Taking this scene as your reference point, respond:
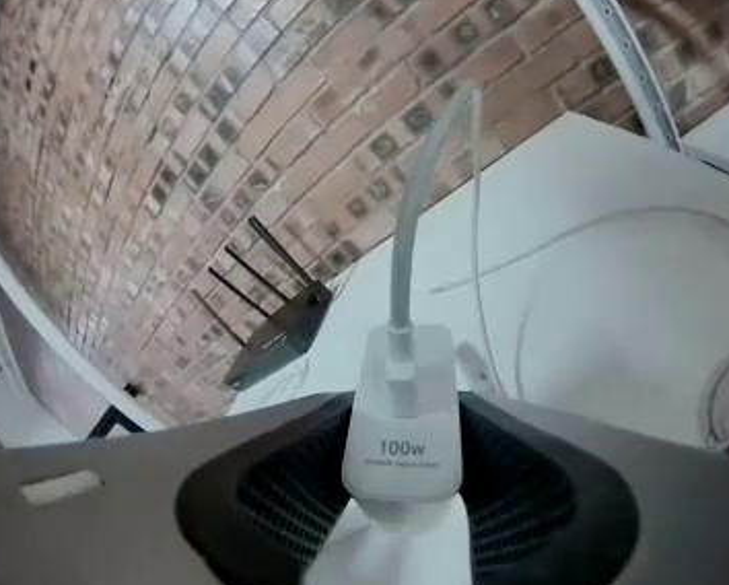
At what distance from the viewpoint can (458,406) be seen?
0.316 feet

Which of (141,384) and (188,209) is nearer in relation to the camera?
(188,209)

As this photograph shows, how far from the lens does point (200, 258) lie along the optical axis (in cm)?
80.5

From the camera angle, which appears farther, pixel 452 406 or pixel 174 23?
pixel 174 23

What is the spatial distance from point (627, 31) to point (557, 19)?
114 millimetres

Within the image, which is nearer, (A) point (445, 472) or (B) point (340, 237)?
(A) point (445, 472)

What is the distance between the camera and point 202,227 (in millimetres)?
737

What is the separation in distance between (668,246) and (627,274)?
3.6 centimetres

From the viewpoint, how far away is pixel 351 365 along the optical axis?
0.381 m

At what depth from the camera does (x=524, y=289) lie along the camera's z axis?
24.1cm

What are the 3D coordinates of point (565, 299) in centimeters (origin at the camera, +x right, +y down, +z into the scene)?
(14.5, 0.9, 20.0)

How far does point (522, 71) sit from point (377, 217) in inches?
14.88

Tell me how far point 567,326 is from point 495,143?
0.405 meters

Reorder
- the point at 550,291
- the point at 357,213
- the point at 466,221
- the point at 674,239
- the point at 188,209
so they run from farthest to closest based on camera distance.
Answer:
the point at 188,209 → the point at 357,213 → the point at 466,221 → the point at 550,291 → the point at 674,239

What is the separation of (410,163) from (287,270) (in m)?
0.396

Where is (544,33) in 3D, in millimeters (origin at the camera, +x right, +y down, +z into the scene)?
(273, -398, 329)

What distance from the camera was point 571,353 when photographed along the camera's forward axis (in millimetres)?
171

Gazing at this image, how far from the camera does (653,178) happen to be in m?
0.185

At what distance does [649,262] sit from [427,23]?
0.471 meters

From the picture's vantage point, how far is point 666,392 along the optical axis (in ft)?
0.361

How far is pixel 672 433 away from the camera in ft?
0.321

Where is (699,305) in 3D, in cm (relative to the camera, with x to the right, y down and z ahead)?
(17.9, 1.6, 11.4)

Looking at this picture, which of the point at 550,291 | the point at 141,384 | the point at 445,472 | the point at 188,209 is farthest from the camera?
the point at 141,384
